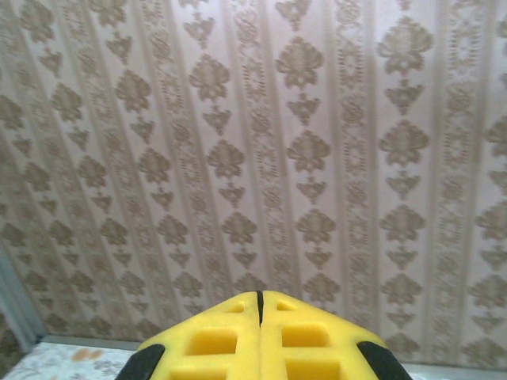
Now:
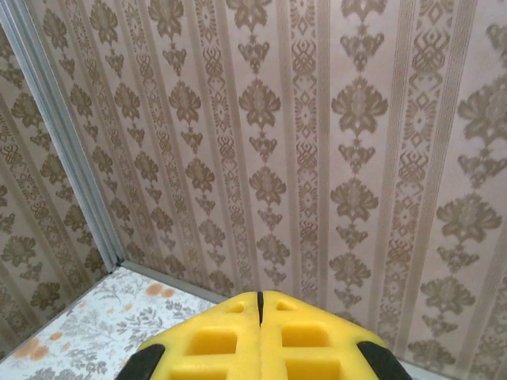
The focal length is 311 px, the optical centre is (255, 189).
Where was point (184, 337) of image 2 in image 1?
on the gripper
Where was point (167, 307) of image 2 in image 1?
[95, 368]
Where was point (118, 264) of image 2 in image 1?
[37, 341]
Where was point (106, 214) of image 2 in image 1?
[21, 291]
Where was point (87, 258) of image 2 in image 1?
[1, 342]
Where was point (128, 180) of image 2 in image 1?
[44, 250]
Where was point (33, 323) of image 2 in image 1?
out of view
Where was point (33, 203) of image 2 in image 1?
out of view
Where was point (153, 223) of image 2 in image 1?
[73, 288]
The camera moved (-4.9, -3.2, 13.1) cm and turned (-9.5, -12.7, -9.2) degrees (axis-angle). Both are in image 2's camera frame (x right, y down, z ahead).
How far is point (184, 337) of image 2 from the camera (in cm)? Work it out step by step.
Match in image 1: it moves with the camera, so can't triangulate
Depth ≈ 6.7 cm
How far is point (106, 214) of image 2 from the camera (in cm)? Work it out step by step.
Match in image 1: (21, 291)
Lens distortion: small
Without the rotation = (21, 291) rotated by (9.5, 12.7, 9.2) degrees = (112, 200)
Parallax in y = 200 - 214 = -14 px
Pixels from centre = 200 - 189 = 11 px
Depth = (focal length · move down - pixels from centre · move ahead) / parallax = (311 · (-3.2) - 11 · 13.1) / (-14) = (-995.2 - 144.1) / (-14) = -1139.3 / (-14) = 81.4 cm
